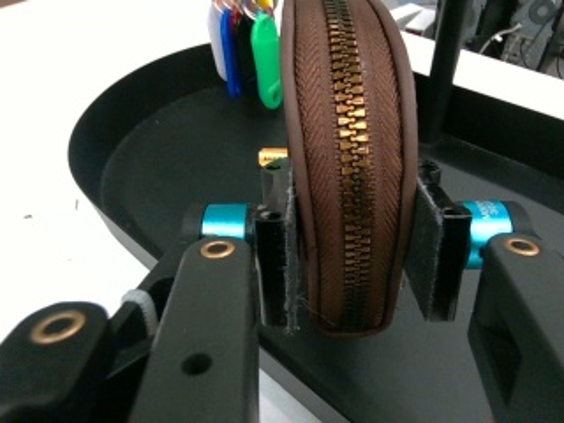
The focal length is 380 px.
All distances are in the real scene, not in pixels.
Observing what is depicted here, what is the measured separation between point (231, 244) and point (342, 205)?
0.024m

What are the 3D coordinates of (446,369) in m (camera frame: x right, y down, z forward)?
(0.055, 0.052, 0.122)

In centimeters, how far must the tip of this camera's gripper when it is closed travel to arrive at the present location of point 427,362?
5.5

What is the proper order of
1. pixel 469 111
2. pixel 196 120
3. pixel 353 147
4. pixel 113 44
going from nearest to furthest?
pixel 353 147 → pixel 469 111 → pixel 196 120 → pixel 113 44

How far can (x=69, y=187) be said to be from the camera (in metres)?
0.206

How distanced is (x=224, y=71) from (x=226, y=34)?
21 millimetres

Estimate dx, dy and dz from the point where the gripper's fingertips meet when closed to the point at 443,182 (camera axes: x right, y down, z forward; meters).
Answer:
(0.059, -0.020, 0.068)

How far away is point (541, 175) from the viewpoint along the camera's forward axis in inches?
6.71

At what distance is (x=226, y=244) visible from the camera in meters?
0.073

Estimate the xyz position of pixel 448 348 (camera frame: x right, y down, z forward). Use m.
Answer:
(0.057, 0.047, 0.127)

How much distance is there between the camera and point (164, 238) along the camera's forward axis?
0.575 feet

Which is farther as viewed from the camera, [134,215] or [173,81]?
[173,81]

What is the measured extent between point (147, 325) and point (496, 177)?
0.561 feet

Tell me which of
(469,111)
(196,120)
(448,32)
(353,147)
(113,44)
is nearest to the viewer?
(353,147)

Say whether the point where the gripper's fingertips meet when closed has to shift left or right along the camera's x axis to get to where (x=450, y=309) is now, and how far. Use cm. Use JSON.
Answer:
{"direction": "right", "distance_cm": 1.9}

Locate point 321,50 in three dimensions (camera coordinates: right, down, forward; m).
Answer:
(0.008, -0.033, 0.077)

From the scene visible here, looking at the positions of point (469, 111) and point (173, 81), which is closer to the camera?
point (469, 111)

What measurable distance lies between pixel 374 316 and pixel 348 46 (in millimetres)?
63

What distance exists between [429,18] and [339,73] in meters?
1.681

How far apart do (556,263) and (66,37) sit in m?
0.394

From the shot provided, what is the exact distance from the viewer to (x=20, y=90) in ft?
0.927

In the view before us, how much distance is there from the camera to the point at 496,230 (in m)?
0.075

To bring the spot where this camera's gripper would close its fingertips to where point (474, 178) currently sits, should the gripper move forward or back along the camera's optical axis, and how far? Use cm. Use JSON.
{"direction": "forward", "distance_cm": 6.7}

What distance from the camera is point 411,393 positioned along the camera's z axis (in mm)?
119

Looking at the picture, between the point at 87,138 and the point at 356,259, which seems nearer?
the point at 356,259

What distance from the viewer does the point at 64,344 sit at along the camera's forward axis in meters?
0.052

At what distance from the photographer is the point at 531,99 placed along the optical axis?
243 millimetres
